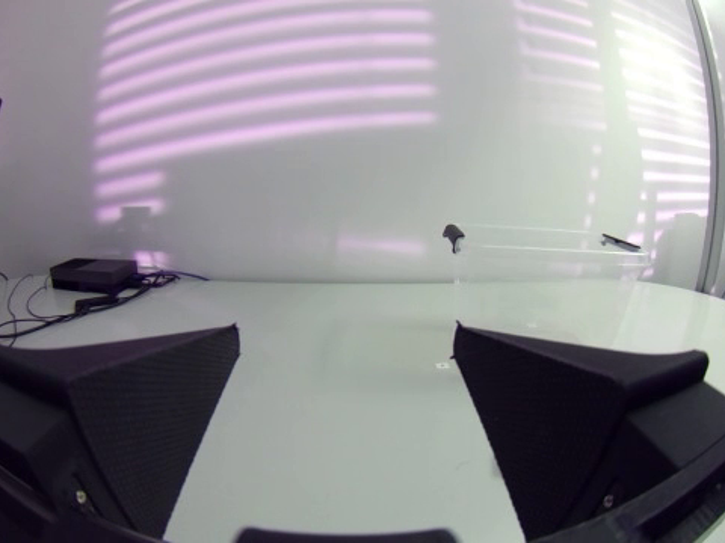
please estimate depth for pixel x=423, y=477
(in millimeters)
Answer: 265 mm
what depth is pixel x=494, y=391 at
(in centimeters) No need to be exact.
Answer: 8 cm
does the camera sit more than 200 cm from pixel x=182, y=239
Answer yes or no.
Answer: No
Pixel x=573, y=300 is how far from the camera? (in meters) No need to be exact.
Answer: 0.37 m
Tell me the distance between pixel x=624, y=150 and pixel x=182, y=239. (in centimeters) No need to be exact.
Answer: 129 cm
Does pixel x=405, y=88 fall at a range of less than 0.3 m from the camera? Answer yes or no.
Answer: No
